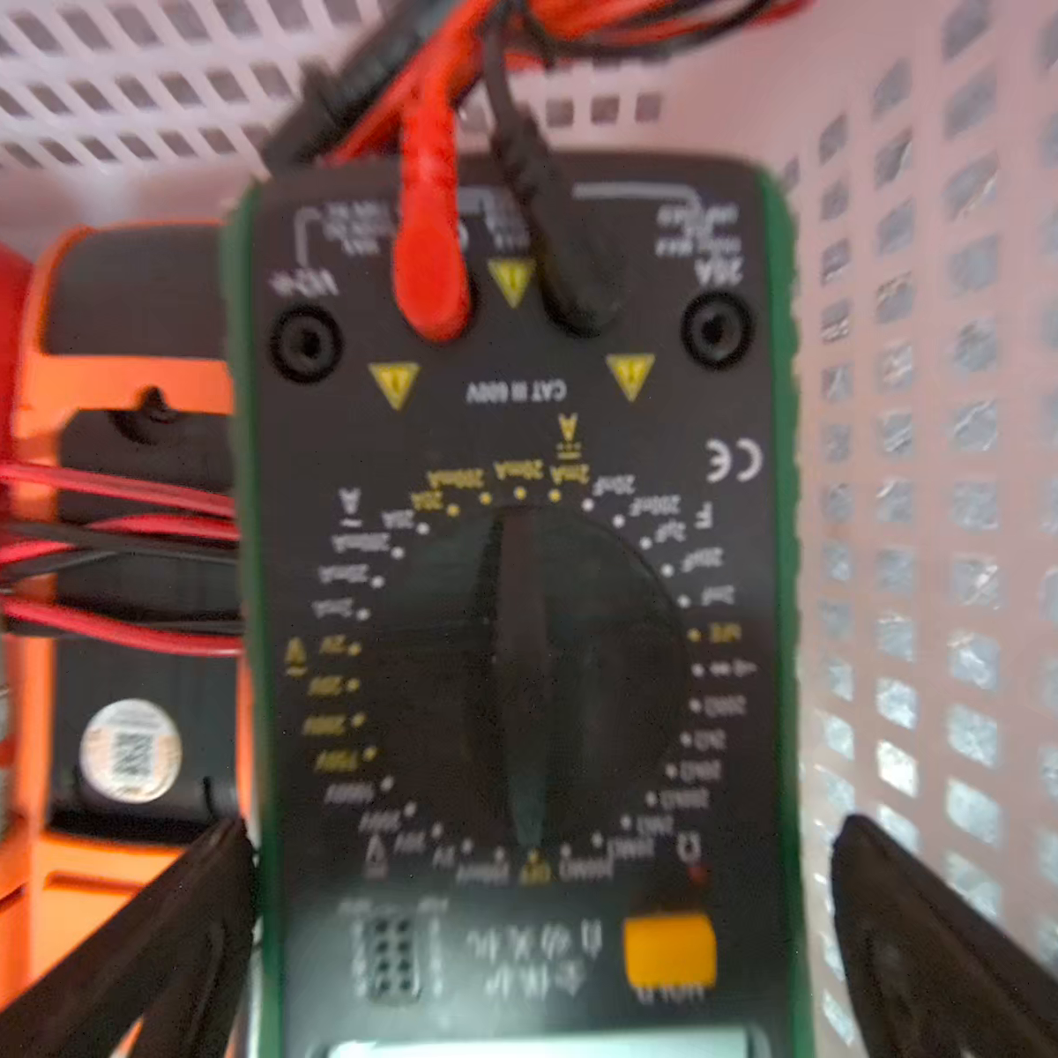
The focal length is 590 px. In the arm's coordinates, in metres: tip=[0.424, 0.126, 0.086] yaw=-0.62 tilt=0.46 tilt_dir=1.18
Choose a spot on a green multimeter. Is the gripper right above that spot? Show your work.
Green multimeter: at (518, 501)
Where the gripper would land: (538, 857)
Offset right in the picture ≈ -0.001 m
Offset up in the picture ≈ 0.053 m
Picture right, in the arm's axes = (cos(yaw), sin(yaw)) = (cos(-0.62), sin(-0.62)) = (0.814, -0.581)
Picture up, in the arm's axes = (-sin(yaw), cos(yaw)) = (0.581, 0.814)
Move = offset right · picture right + offset up · picture up = -0.001 · (0.814, -0.581) + 0.053 · (0.581, 0.814) = (0.030, 0.044) m
New position = tip + move = (0.424, 0.126) + (0.030, 0.044) = (0.454, 0.170) m
Distance to move = √(0.030² + 0.044²) = 0.053 m
Lined up (within 0.02 m)? 0.053 ≥ 0.02, so no
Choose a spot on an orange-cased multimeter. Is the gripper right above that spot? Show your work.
Orange-cased multimeter: at (130, 721)
Where the gripper would land: (538, 857)
Offset right in the picture ≈ -0.083 m
Offset up in the picture ≈ 0.012 m
Picture right, in the arm's axes = (cos(yaw), sin(yaw)) = (cos(-0.62), sin(-0.62)) = (0.814, -0.581)
Picture up, in the arm's axes = (-sin(yaw), cos(yaw)) = (0.581, 0.814)
Move = offset right · picture right + offset up · picture up = -0.083 · (0.814, -0.581) + 0.012 · (0.581, 0.814) = (-0.061, 0.058) m
New position = tip + move = (0.424, 0.126) + (-0.061, 0.058) = (0.363, 0.184) m
Distance to move = √((-0.061)² + 0.058²) = 0.084 m
Lined up (within 0.02 m)? 0.084 ≥ 0.02, so no
